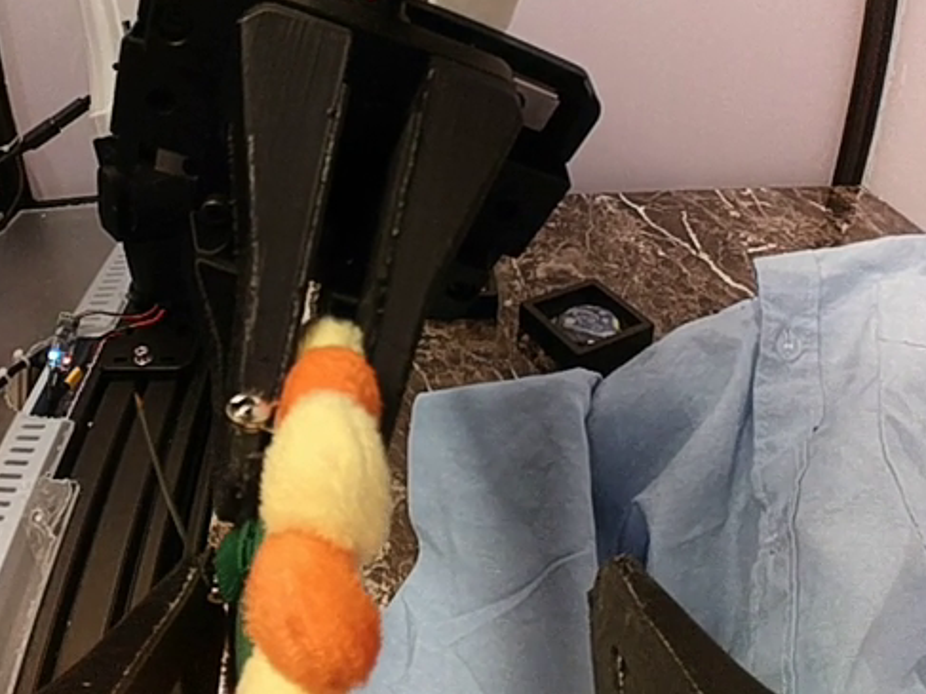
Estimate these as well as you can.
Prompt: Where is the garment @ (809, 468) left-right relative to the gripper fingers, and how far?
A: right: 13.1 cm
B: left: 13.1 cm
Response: A

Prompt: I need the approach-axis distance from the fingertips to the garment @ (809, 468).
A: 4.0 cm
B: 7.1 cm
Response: B

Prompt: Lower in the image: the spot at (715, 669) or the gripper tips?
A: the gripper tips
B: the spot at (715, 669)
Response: B

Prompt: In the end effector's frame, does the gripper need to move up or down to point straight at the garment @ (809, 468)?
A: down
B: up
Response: A

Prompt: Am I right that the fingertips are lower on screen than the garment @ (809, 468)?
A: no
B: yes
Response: B

